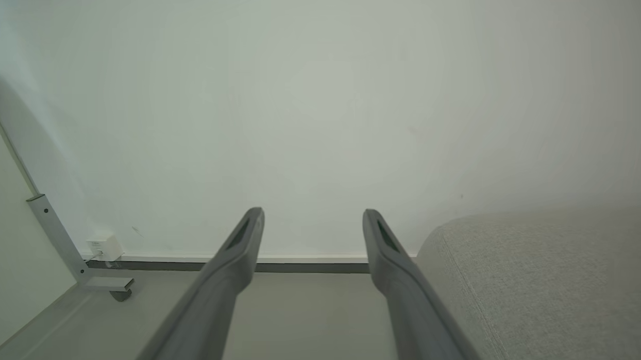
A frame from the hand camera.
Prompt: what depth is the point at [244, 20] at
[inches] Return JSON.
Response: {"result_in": 22.3}

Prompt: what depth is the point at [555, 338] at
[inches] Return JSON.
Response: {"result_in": 8.3}

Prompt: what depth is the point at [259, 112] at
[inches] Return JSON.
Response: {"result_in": 25.1}

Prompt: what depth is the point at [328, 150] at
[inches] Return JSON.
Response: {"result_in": 25.7}

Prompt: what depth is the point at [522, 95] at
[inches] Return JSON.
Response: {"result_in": 21.6}

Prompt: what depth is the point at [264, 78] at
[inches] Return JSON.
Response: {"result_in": 23.9}

